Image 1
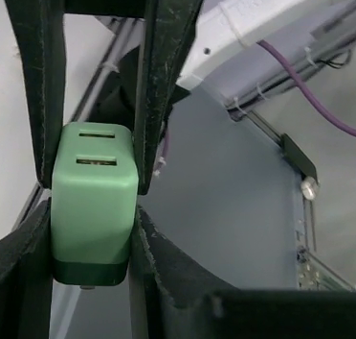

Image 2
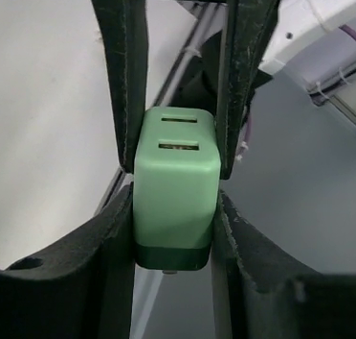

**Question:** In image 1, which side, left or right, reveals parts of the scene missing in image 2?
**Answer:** right

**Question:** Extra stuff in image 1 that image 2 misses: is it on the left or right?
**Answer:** right

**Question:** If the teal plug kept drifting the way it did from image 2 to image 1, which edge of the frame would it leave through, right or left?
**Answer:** left

